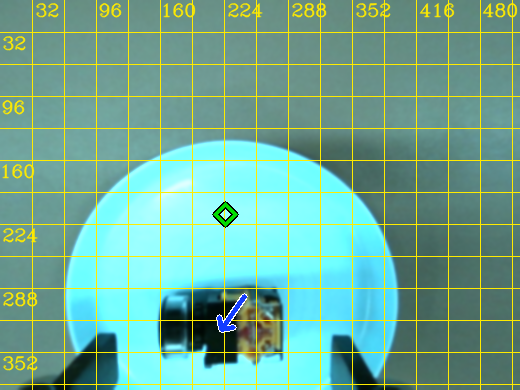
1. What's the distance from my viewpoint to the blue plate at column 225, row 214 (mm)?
208
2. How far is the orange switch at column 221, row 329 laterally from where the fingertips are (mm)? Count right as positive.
-3
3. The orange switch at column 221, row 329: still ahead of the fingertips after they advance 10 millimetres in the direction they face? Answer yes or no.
Yes
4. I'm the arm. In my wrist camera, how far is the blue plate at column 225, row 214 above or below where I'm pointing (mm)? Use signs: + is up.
60
